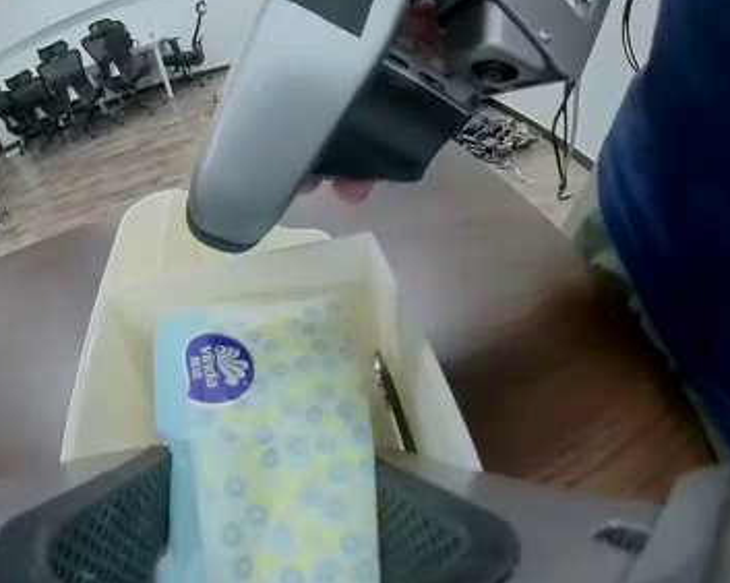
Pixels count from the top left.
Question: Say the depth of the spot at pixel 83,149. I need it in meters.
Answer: 2.18

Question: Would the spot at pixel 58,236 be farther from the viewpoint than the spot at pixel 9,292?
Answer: Yes.

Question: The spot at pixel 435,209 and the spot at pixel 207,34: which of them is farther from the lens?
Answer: spot at pixel 207,34

